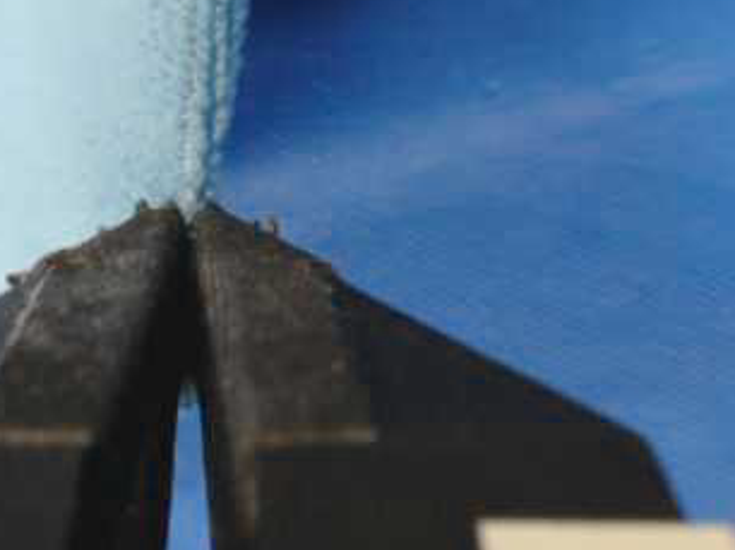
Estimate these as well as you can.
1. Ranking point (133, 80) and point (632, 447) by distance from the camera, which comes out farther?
Point (133, 80).
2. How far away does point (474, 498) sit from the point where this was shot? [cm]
8.3 cm.
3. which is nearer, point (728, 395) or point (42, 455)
Point (42, 455).
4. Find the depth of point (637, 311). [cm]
26.3 cm.
